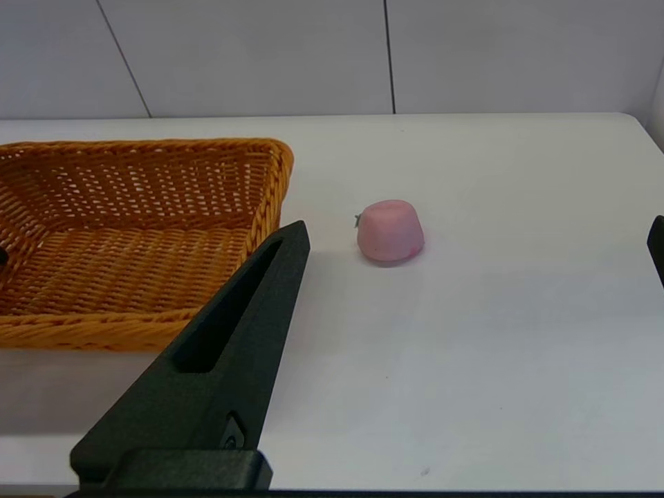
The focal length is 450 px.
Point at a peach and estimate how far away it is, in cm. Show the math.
Location: (390, 232)
Edges: (357, 244), (419, 221)
Apparent size = sqrt((419 - 357)^2 + (244 - 221)^2) = 66 px
Physical size ≈ 6.4 cm
Depth = focal length * physical size / apparent size = 450 * 6.4 / 66 = 43.6 cm
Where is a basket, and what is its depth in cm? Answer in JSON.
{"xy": [131, 208], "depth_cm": 47.0}
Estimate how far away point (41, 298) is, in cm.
41.2
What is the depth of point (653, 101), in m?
0.66
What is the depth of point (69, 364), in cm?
36.9
